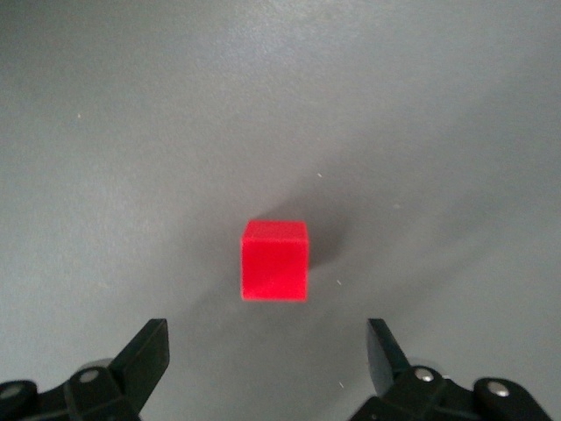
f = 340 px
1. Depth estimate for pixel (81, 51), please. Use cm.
18 cm.
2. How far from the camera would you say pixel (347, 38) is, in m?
It's roughly 0.18 m from the lens.
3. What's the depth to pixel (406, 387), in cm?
The depth is 10 cm.
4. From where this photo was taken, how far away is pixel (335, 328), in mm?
It's 219 mm away.
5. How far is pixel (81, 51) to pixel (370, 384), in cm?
~27 cm
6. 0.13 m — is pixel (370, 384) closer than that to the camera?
No.
